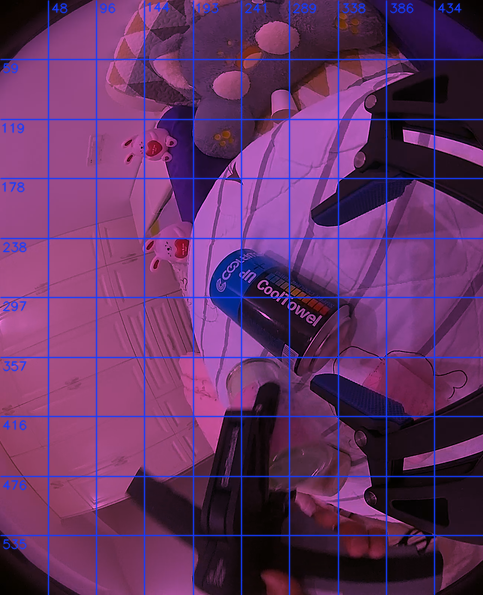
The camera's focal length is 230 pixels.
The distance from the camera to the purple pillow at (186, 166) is 55 centimetres.
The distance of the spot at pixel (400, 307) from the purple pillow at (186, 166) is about 64 centimetres.
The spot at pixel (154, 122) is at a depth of 80 centimetres.
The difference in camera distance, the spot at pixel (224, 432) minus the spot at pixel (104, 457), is -120 centimetres.
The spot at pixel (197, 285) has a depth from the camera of 36 centimetres.
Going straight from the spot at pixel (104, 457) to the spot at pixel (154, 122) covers 245 centimetres.
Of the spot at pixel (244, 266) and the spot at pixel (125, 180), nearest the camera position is the spot at pixel (244, 266).
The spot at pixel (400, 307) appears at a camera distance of 14 centimetres.
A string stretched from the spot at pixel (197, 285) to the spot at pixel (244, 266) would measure 19 centimetres.
